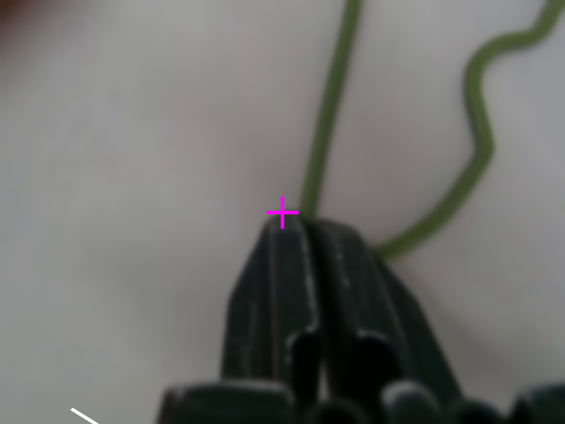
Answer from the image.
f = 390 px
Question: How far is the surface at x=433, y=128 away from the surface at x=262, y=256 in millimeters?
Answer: 66 millimetres

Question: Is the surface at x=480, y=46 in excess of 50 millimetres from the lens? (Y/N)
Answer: Y

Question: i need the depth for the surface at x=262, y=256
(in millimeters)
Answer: 72 millimetres

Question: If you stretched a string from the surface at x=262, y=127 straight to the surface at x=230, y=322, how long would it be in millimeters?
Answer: 63 millimetres

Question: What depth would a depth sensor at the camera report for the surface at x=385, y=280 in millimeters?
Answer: 67 millimetres

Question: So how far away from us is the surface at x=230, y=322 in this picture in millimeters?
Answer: 64 millimetres

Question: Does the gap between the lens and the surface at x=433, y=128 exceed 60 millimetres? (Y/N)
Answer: Y

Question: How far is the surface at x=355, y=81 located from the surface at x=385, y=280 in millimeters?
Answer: 67 millimetres

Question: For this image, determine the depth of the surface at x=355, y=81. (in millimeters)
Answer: 112 millimetres

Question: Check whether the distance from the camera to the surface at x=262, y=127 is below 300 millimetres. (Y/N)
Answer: Y

